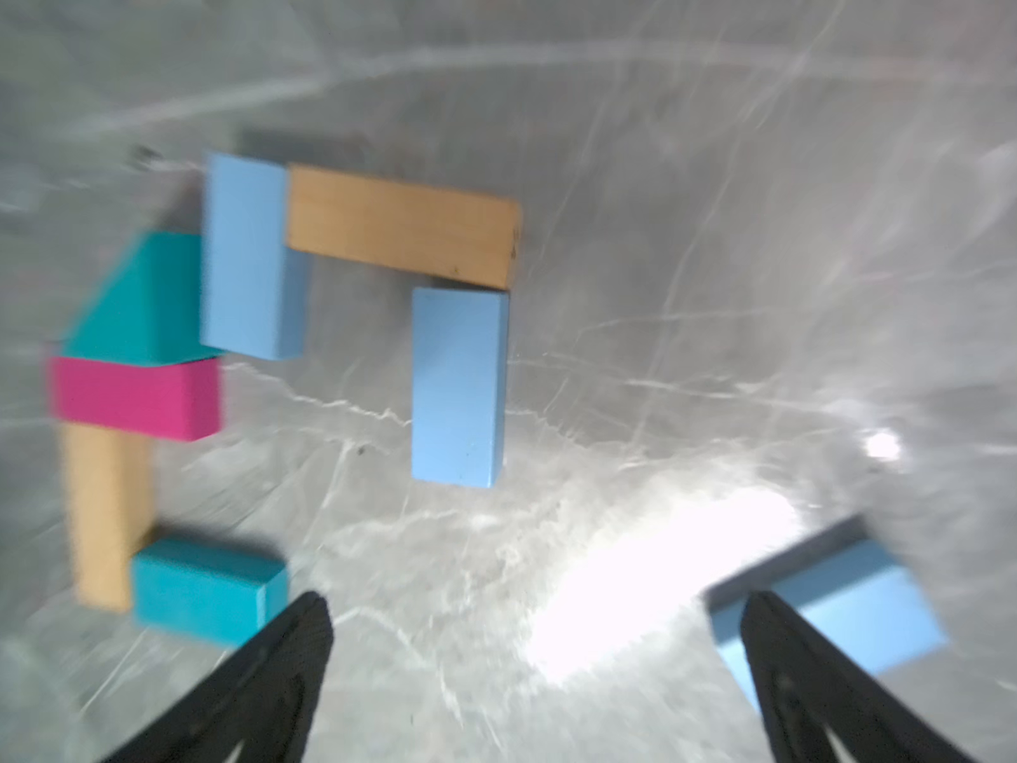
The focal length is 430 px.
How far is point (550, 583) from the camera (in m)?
0.160
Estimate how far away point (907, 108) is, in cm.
11.9
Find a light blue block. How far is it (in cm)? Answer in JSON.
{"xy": [254, 276], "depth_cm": 14.3}
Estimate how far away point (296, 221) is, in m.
0.138
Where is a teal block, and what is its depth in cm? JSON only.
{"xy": [140, 327], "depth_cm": 13.8}
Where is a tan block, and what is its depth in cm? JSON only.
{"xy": [436, 231], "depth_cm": 13.2}
